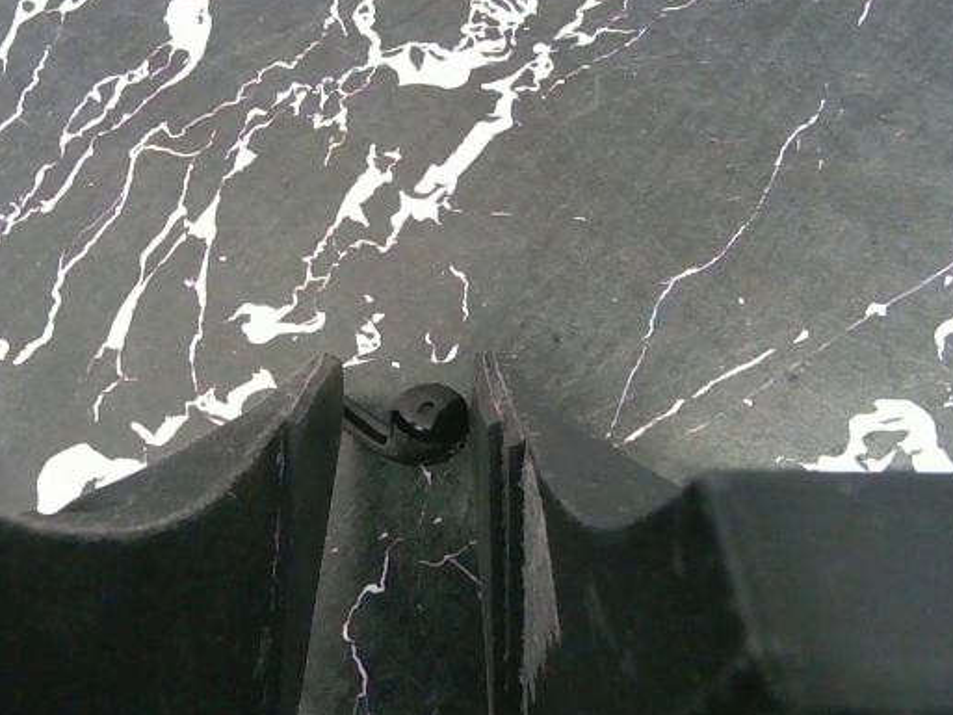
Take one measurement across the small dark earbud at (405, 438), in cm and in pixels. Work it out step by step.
Physical span ≈ 1.5 cm
Endpoints: (405, 390), (405, 465)
Span in pixels = 465 − 390 = 75 px
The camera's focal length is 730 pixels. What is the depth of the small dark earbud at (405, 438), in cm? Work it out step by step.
Depth = focal length × physical span ÷ span in pixels = 730 × 1.5 ÷ 75 = 14.6 cm
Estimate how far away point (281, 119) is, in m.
0.194
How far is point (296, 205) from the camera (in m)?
0.183
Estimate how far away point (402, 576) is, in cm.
14.4
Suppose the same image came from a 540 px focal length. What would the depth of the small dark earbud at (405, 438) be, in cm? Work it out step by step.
Depth = focal length × physical span ÷ span in pixels = 540 × 1.5 ÷ 75 = 10.8 cm
